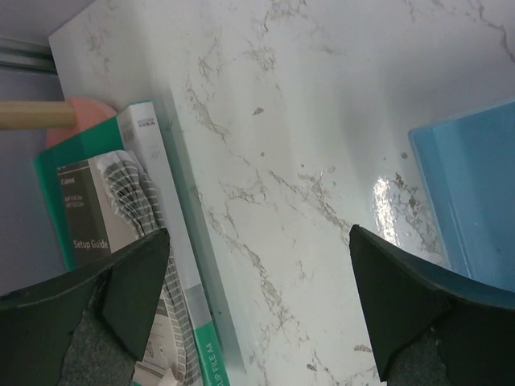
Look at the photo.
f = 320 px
tool tip to the light blue bin @ 475,201 along axis - 5 cm.
the light blue bin @ 475,201 horizontal side vs hand - Right.
